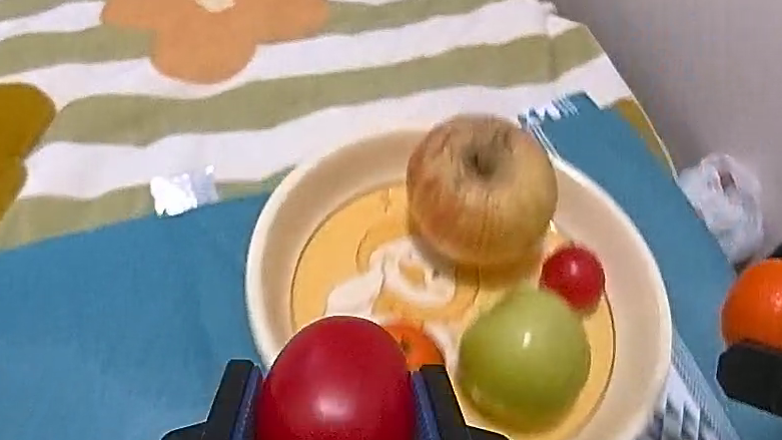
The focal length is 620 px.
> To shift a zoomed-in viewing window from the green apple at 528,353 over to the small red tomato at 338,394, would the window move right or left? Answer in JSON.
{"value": "left"}
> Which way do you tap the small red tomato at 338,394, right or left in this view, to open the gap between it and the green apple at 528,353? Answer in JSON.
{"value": "left"}
